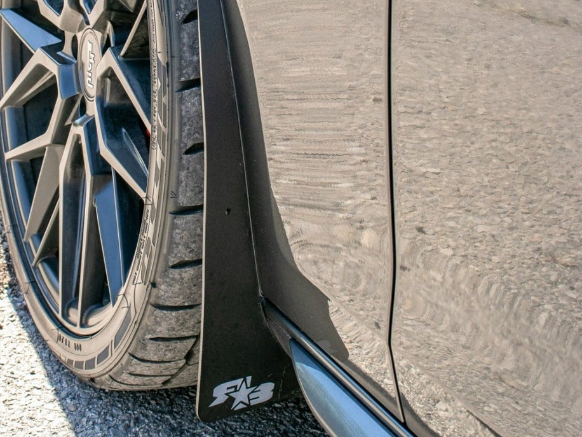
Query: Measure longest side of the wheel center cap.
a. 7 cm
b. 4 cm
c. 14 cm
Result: a.
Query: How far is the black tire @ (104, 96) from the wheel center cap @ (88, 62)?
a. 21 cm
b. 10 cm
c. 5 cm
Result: c.
